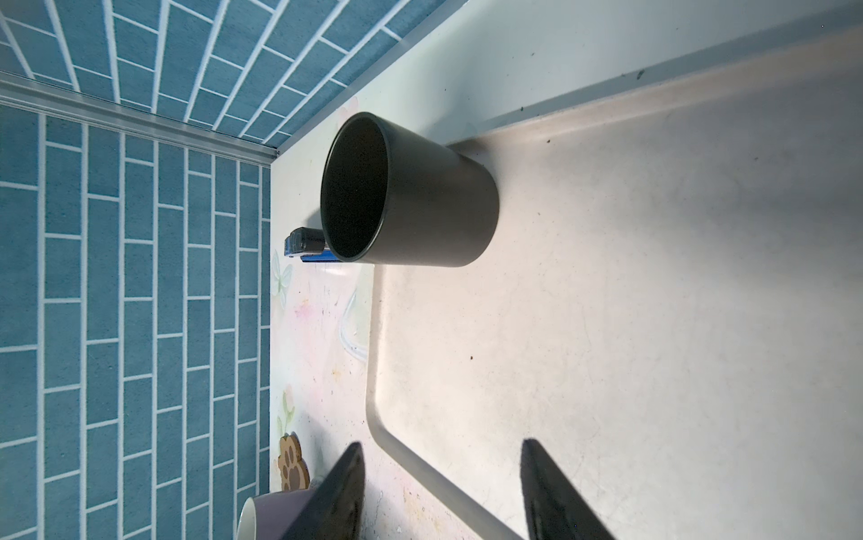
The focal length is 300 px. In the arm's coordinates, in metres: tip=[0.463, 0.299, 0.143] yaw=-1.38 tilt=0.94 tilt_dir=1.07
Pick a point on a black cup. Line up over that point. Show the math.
Black cup: pixel (409, 199)
Where the gripper would land: (586, 385)
Gap right in the picture: about -0.055 m
Gap up in the picture: about 0.096 m
Picture right, in the arm's axes = (cos(yaw), sin(yaw)) = (cos(-1.38), sin(-1.38)) = (0.190, -0.982)
Picture up, in the arm's axes = (-sin(yaw), cos(yaw)) = (0.982, 0.190)
Move = gap right * picture right + gap up * picture up = -0.055 * (0.190, -0.982) + 0.096 * (0.982, 0.190) = (0.084, 0.072) m
Goal = tip + move = (0.463, 0.299) + (0.084, 0.072) = (0.547, 0.371) m
Distance to move = sqrt(0.084^2 + 0.072^2) = 0.111 m
Lined up already (within 0.02 m)? 0.111 >= 0.02, so no
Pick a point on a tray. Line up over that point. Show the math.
Tray: pixel (645, 332)
Where the gripper would land: (586, 385)
Gap right in the picture: about 0.031 m
Gap up in the picture: about 0.030 m
Picture right, in the arm's axes = (cos(yaw), sin(yaw)) = (cos(-1.38), sin(-1.38)) = (0.190, -0.982)
Picture up, in the arm's axes = (-sin(yaw), cos(yaw)) = (0.982, 0.190)
Move = gap right * picture right + gap up * picture up = 0.031 * (0.190, -0.982) + 0.030 * (0.982, 0.190) = (0.035, -0.025) m
Goal = tip + move = (0.463, 0.299) + (0.035, -0.025) = (0.498, 0.274) m
Distance to move = sqrt(0.035^2 + (-0.025)^2) = 0.043 m
Lined up already (within 0.02 m)? 0.043 >= 0.02, so no
